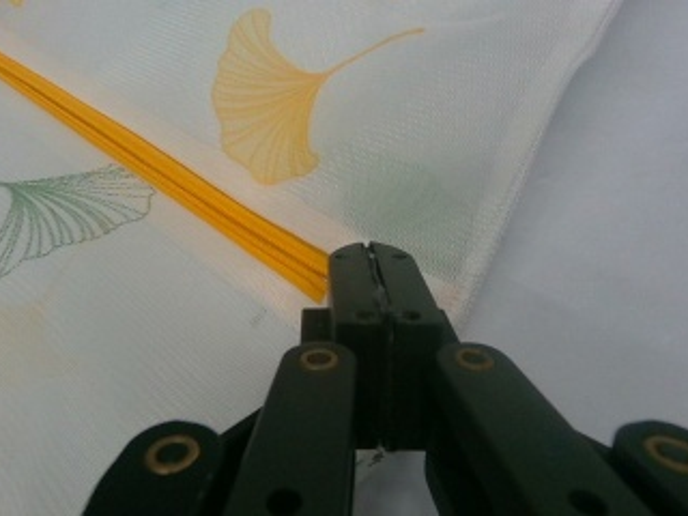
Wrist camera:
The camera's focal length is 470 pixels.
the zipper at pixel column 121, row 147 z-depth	6 inches
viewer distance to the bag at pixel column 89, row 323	5 inches
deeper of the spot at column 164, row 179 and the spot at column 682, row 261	the spot at column 164, row 179
